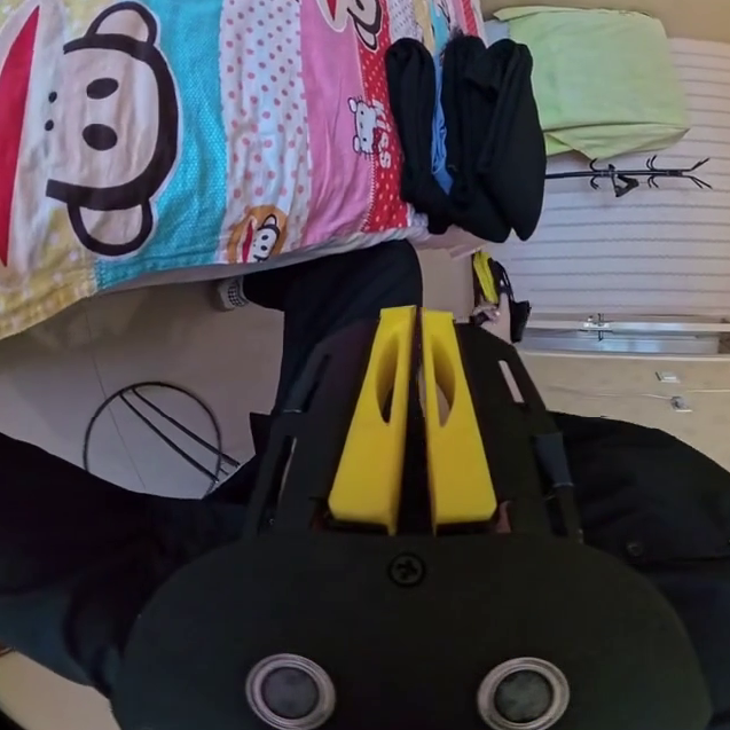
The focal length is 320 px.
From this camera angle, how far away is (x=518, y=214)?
0.522m

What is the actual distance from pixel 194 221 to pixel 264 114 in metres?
0.135

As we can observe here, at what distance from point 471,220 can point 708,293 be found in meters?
2.577

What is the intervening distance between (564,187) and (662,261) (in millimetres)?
982

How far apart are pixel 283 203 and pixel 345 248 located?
173 mm

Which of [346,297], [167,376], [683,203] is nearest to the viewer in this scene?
[346,297]

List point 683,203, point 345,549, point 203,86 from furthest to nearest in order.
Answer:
point 683,203 > point 203,86 > point 345,549

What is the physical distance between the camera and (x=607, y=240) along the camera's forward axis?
6.097 feet

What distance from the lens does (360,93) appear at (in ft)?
1.194

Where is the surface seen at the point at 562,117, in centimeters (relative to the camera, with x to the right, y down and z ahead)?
(120.5, -155.8, 138.6)

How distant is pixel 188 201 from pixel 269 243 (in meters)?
0.109

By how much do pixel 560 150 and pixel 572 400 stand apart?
1751mm

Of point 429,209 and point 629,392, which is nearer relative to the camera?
point 429,209

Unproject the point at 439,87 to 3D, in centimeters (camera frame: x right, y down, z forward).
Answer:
(11.5, -49.7, 43.3)

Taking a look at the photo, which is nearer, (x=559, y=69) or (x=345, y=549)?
(x=345, y=549)

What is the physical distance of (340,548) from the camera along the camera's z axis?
0.184ft

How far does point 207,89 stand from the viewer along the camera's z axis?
8.21 inches

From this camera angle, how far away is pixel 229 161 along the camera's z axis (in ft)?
0.813

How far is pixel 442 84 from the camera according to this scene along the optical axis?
437 mm

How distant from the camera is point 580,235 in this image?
197.5 centimetres

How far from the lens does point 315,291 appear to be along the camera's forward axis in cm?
54.6

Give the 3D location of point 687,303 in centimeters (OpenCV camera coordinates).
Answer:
(244.1, -38.7, 162.6)

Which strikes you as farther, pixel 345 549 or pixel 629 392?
pixel 629 392
